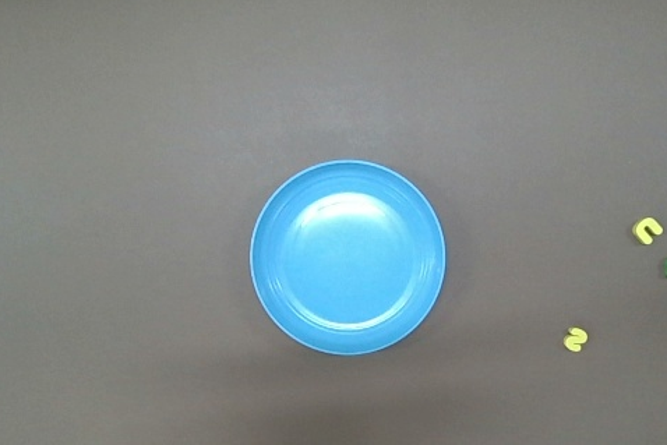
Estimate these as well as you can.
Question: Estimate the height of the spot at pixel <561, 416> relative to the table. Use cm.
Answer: 0.0 centimetres

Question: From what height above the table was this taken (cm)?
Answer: 56.9 centimetres

